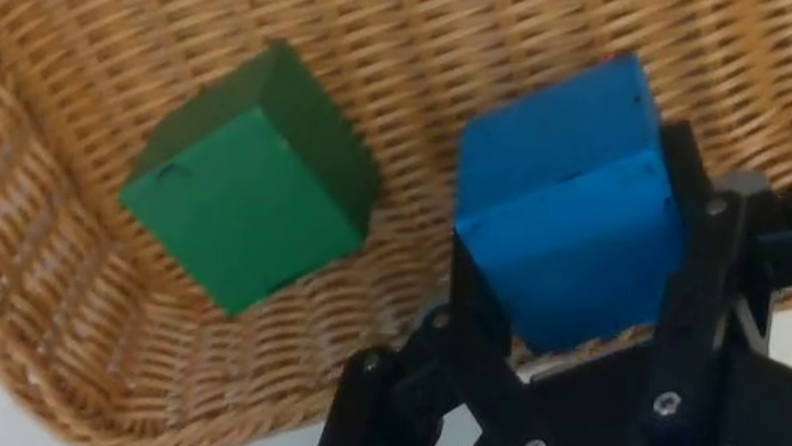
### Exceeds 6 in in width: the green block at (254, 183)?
No

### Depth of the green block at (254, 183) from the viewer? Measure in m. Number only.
0.264

